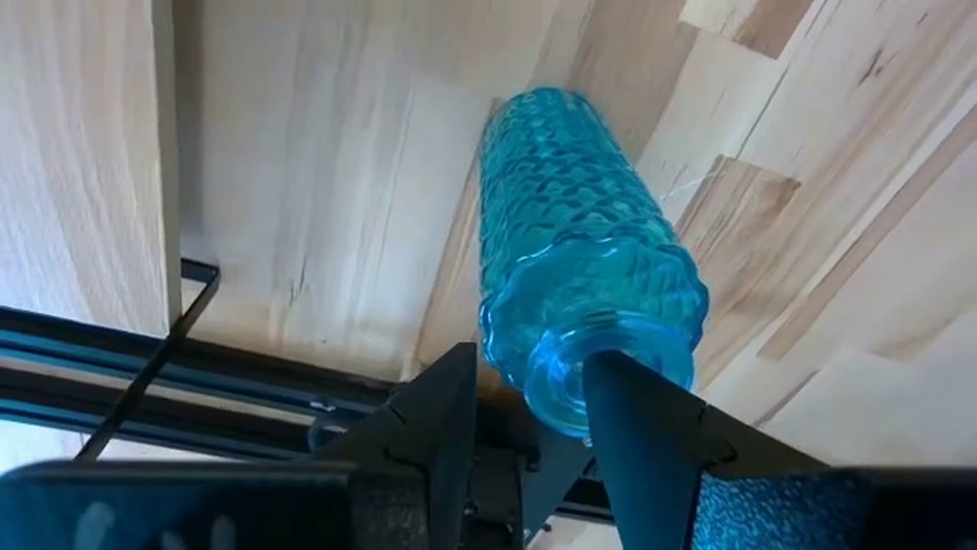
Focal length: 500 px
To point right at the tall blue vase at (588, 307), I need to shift 0.9 centimeters right and 1.7 centimeters up.
